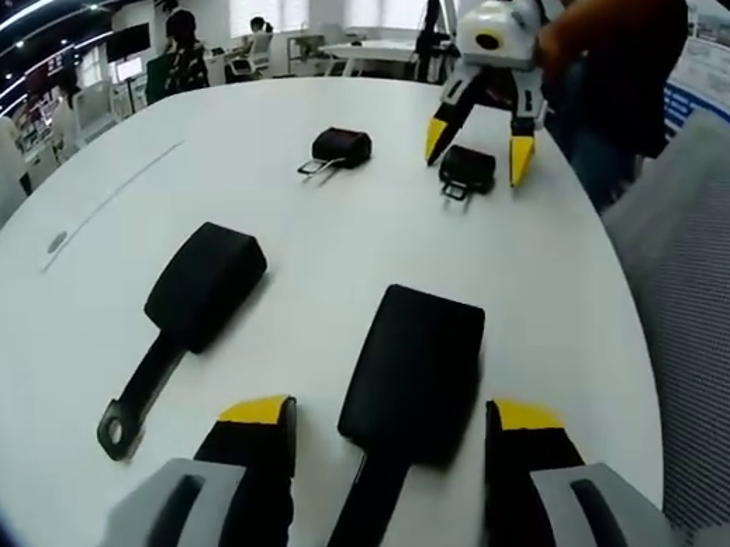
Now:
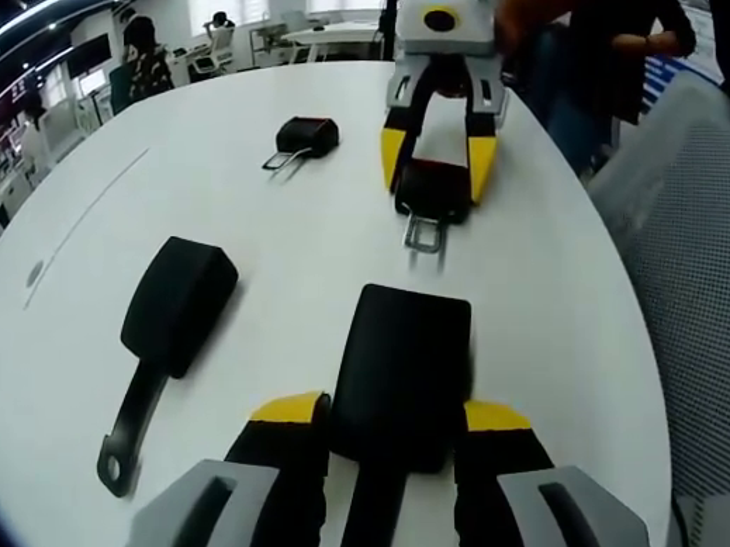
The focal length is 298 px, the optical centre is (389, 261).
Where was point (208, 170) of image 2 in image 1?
[243, 168]
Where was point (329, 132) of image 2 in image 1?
[363, 146]
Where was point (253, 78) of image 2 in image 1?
[288, 85]
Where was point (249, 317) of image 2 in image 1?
[274, 305]
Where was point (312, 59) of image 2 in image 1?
[348, 74]
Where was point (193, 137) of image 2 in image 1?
[229, 135]
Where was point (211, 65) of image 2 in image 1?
[248, 68]
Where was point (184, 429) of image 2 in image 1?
[196, 402]
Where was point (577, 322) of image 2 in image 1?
[582, 341]
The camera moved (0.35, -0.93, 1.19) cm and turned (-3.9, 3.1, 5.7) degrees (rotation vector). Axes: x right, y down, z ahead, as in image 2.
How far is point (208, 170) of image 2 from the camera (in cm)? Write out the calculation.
Match in image 1: (243, 168)
Lens distortion: too large to triangulate
Depth ≈ 25.3 cm
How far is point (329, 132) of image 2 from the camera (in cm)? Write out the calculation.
Match in image 1: (363, 146)
Lens distortion: too large to triangulate
Depth ≈ 26.0 cm
